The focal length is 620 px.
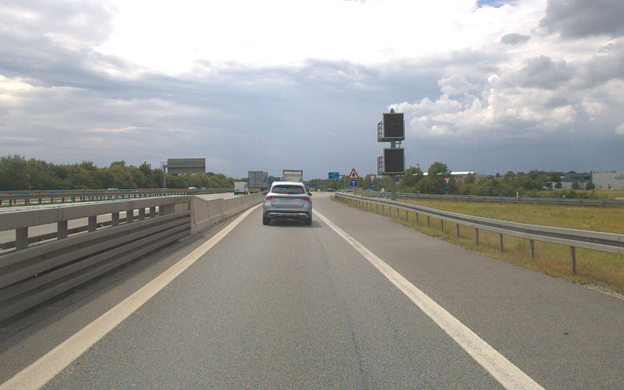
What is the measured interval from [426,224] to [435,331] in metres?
17.8

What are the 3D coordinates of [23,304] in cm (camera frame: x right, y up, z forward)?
(-317, -115, 687)

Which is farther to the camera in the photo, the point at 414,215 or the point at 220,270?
the point at 414,215

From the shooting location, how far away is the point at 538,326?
685 cm

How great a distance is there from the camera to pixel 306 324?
6.95 m

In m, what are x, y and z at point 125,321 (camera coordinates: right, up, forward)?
(-2.06, -1.34, 6.90)

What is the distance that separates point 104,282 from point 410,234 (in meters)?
12.6

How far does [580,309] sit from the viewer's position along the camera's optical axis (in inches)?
307

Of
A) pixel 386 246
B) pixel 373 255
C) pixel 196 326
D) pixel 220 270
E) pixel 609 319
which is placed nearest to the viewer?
pixel 196 326

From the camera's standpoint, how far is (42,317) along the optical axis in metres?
7.04

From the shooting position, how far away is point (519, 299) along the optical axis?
842 cm

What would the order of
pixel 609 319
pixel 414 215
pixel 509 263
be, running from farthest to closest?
pixel 414 215, pixel 509 263, pixel 609 319

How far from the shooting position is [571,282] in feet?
32.9

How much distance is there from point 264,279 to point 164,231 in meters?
6.23

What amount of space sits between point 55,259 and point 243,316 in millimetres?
2515

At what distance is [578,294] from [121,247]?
727 cm

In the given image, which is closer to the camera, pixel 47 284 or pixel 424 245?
pixel 47 284

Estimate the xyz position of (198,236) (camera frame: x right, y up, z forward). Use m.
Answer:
(-3.28, -1.14, 17.98)

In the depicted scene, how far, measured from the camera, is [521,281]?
10152 mm

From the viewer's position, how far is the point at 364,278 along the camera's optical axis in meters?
10.3

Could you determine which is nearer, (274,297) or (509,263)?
(274,297)

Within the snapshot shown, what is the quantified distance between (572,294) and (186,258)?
7.34 m

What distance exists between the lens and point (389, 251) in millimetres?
14871
